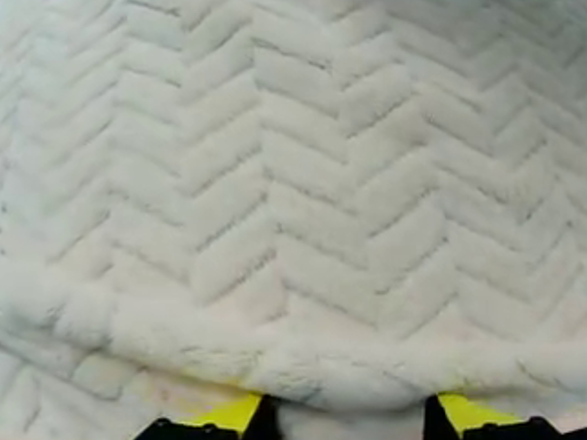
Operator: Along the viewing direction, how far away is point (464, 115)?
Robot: 12.2 cm or so.
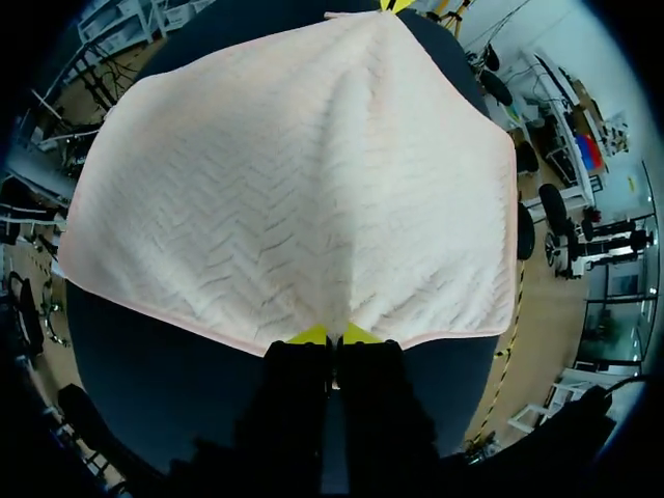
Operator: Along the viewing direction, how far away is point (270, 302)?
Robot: 15.9 cm or so.
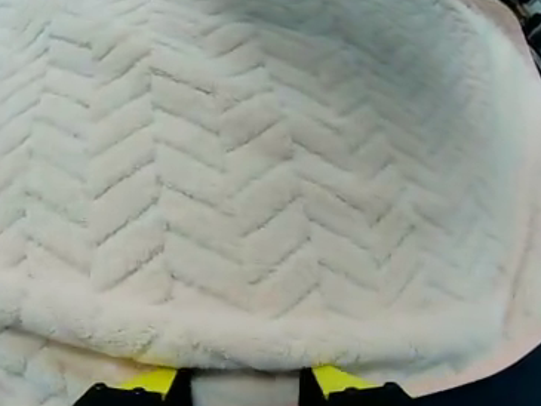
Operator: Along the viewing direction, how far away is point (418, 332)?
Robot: 11.0 cm or so.
